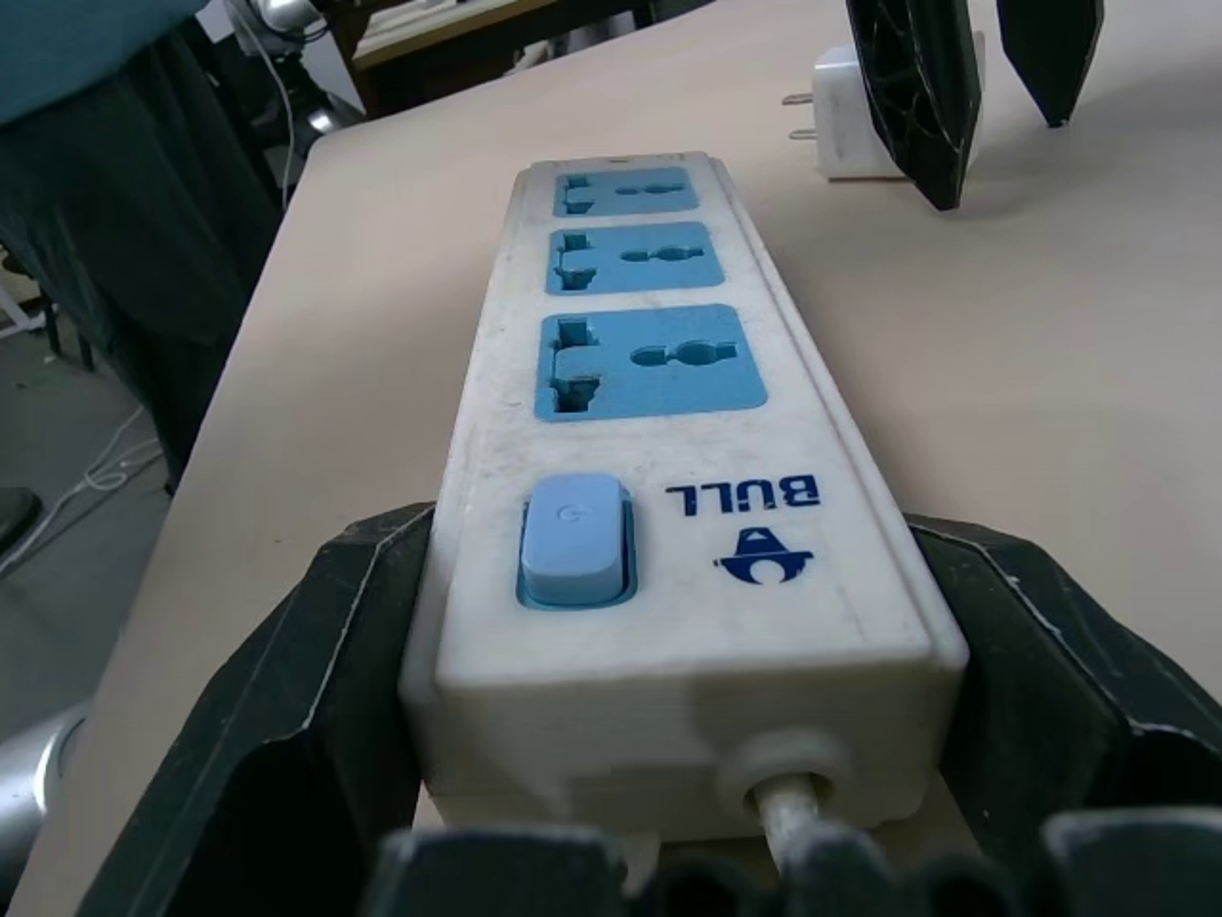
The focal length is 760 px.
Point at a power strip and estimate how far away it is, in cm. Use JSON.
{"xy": [680, 610], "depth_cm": 7.3}
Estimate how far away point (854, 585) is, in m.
0.074
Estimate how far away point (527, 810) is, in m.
0.075
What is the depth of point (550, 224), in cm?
15.5
